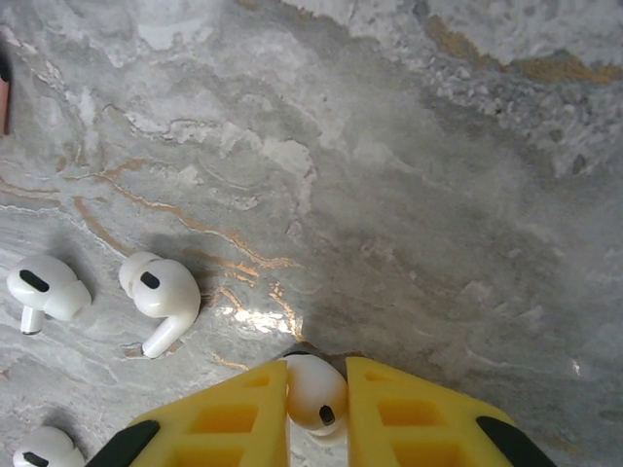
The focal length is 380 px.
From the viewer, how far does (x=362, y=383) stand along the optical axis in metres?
0.077

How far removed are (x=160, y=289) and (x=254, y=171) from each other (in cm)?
3.6

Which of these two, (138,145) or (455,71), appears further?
(138,145)

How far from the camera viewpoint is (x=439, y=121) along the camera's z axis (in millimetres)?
75

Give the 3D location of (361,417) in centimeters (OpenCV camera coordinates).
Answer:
(0.8, 3.2, 6.5)

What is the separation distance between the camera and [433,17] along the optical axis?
0.232 feet

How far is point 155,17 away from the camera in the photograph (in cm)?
9.0

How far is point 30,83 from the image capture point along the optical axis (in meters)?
0.107

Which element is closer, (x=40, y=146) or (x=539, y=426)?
(x=539, y=426)

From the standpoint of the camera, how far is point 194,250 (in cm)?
10.2

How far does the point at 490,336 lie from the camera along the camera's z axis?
0.266 ft

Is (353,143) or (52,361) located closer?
(353,143)

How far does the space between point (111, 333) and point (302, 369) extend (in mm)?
69

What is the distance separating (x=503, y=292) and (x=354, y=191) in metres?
0.038

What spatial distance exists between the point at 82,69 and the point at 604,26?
0.117 m

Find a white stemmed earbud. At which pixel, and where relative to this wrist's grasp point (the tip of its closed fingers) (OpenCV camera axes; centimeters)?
(313, 389), offset (-0.1, 0.0, -0.8)

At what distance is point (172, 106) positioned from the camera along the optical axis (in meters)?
0.094

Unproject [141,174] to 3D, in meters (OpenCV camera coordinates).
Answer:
(-0.046, -0.016, 0.102)

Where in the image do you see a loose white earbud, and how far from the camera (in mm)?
(161, 292), 92 mm
